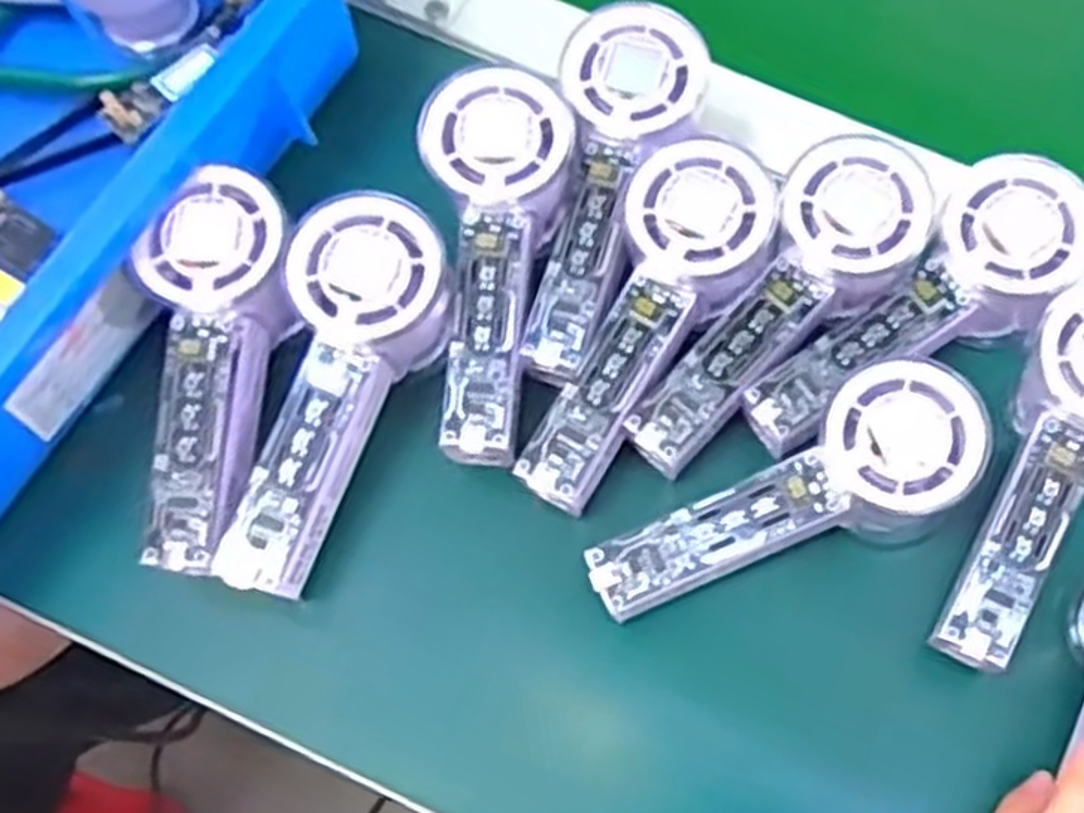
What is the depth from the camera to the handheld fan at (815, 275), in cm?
40.5
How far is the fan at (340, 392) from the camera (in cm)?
39.6
